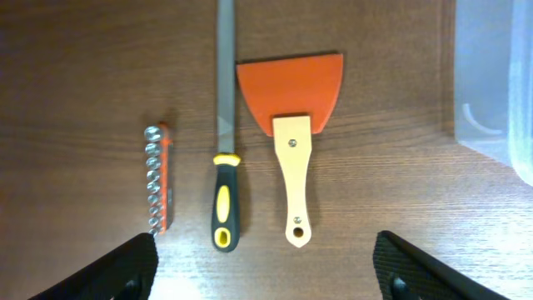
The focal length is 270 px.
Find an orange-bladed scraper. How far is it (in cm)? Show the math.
Position in the image: (289, 87)
Endpoints: (289, 59), (309, 239)
Apparent span = sqrt((309 - 289)^2 + (239 - 59)^2) = 181 px
Real span ≈ 17.3 cm
Depth = focal length * real span / apparent span = 270 * 17.3 / 181 = 25.8 cm
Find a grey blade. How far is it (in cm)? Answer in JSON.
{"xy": [226, 15], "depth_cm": 25.4}
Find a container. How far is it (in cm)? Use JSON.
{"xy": [493, 96], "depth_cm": 22.9}
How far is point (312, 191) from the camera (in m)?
0.271
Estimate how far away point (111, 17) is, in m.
0.277
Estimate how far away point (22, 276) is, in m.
0.358
